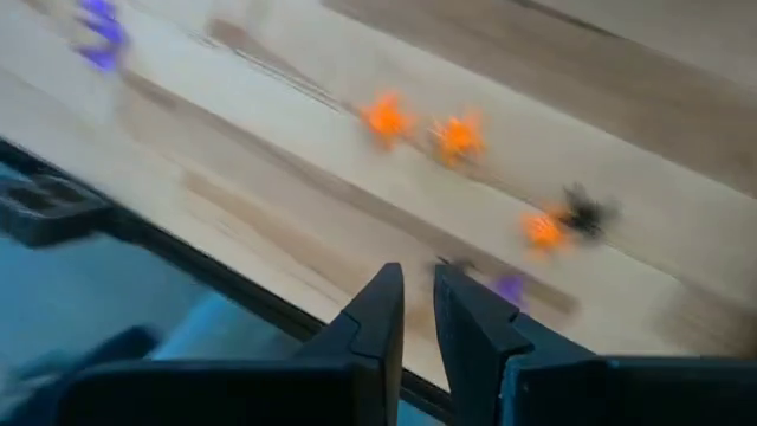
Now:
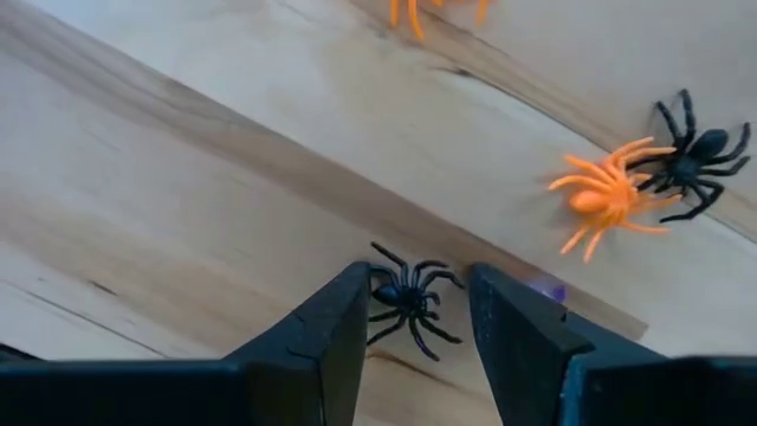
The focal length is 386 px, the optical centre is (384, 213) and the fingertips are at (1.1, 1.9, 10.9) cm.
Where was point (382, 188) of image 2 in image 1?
[438, 228]
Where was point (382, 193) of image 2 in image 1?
[438, 230]
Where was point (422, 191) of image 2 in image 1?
[457, 229]
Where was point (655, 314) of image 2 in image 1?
[585, 294]
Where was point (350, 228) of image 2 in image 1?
[421, 245]
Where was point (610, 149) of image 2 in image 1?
[545, 211]
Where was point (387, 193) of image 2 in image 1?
[440, 230]
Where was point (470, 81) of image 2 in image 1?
[477, 182]
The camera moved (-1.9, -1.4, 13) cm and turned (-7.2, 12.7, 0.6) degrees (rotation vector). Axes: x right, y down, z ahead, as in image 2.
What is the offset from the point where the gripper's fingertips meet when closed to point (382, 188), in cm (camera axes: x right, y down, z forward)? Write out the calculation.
In image 1: (438, 228)
Lens distortion: small, but the parallax is too slight for a reliable depth
Depth ≈ 10.4 cm
Right of the camera = (x - centre x) · depth / focal length = (382 - 384) · 10.4 / 386 = -0.1 cm
Down from the camera = (y - centre y) · depth / focal length = (188 - 213) · 10.4 / 386 = -0.7 cm
Offset = (right, down, depth) - fingertips = (-0.1, -0.7, 10.4) - (1.1, 1.9, 10.9) = (-1.2, -2.6, -0.5) cm
Is that point where the fingertips would close? no
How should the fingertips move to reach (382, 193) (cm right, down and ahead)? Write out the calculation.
In image 1: (438, 230)
Lens distortion: small, but the parallax is too slight for a reliable depth
Depth ≈ 10.5 cm
Right of the camera = (x - centre x) · depth / focal length = (382 - 384) · 10.5 / 386 = -0.1 cm
Down from the camera = (y - centre y) · depth / focal length = (193 - 213) · 10.5 / 386 = -0.5 cm
Offset = (right, down, depth) - fingertips = (-0.1, -0.5, 10.5) - (1.1, 1.9, 10.9) = (-1.2, -2.4, -0.4) cm
Is that point where the fingertips would close? no
